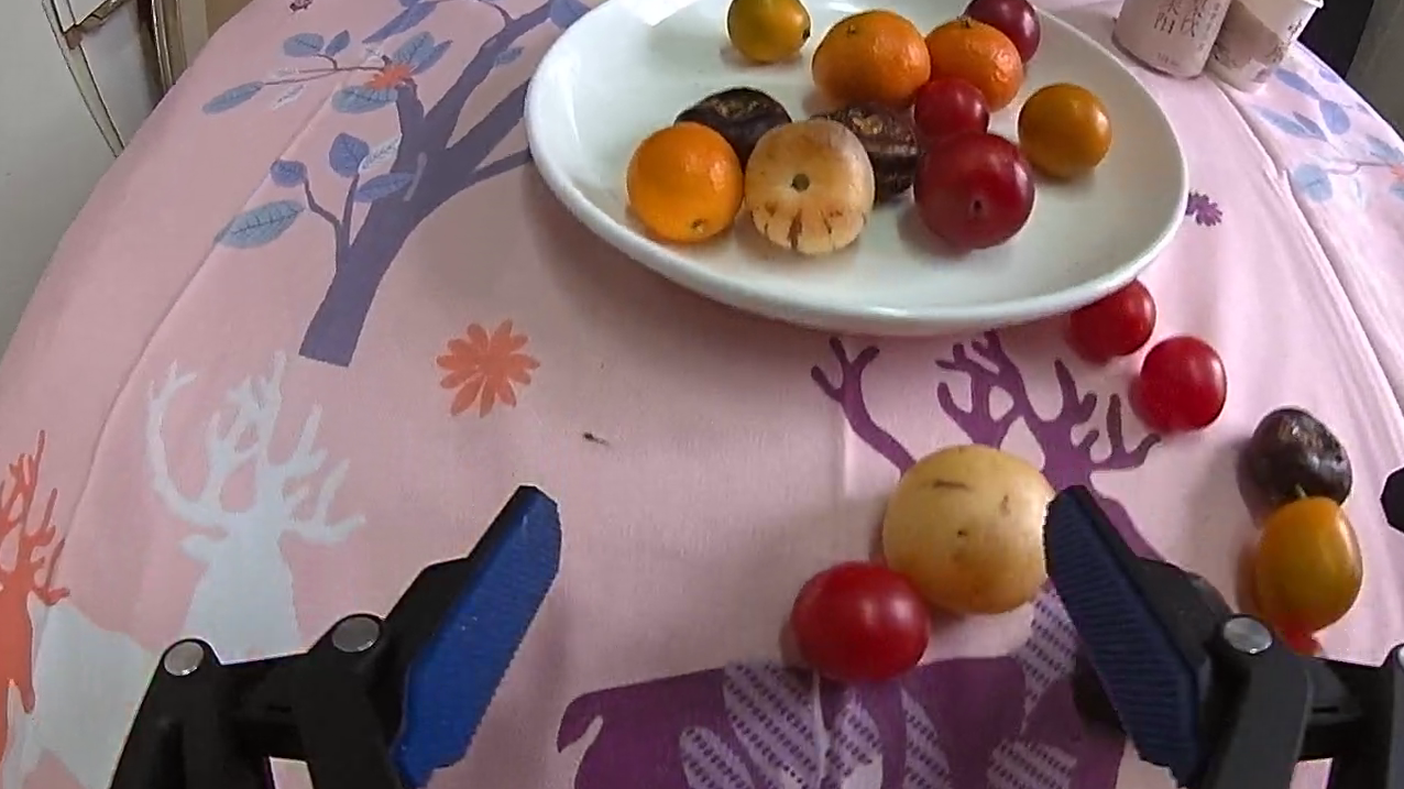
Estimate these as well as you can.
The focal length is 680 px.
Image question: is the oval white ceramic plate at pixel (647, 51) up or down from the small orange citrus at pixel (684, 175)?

up

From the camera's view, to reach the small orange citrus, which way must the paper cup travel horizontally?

left

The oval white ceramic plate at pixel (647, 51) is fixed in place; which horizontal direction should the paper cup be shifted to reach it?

left

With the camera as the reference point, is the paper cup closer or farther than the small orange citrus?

farther

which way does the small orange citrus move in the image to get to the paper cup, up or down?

up

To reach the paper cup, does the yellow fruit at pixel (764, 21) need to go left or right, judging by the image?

right

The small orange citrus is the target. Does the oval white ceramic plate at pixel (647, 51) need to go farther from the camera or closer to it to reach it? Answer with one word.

closer

